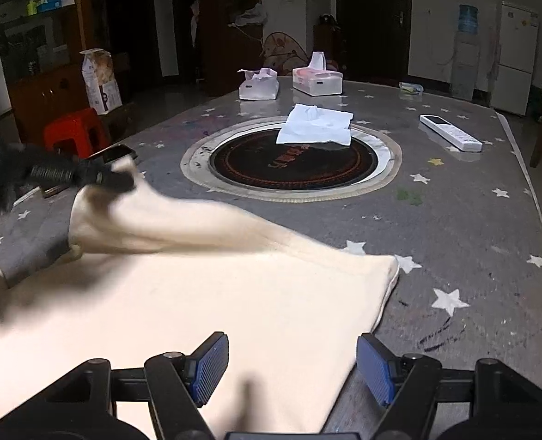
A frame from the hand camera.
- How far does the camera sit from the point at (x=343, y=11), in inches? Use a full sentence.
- The point at (x=343, y=11) has a depth from the camera of 158.7 inches.
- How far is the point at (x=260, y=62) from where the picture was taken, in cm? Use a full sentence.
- Seen from the camera, the point at (x=260, y=62) lies at a depth of 396.8 centimeters.
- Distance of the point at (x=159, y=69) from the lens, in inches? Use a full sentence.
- The range from the camera to the point at (x=159, y=69) is 180.5 inches.
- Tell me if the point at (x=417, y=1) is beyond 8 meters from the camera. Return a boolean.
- False
